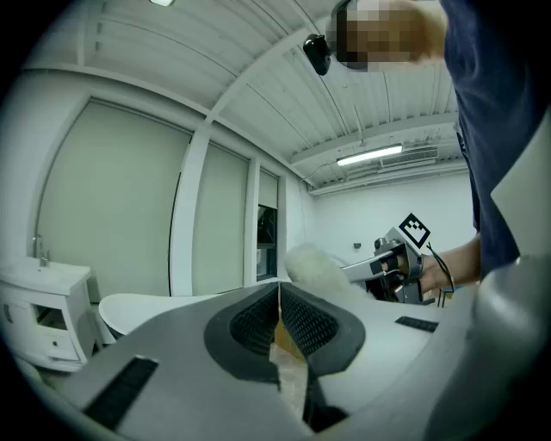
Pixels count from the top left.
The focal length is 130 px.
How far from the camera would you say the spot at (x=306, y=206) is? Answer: It's 120.6 inches away.
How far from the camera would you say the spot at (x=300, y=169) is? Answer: It's 104.2 inches away.
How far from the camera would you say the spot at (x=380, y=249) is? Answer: It's 8.1 inches away.
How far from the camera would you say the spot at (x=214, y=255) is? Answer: It's 58.4 inches away.
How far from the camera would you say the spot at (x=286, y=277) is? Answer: It's 89.3 inches away.
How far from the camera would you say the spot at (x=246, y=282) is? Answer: It's 65.7 inches away.
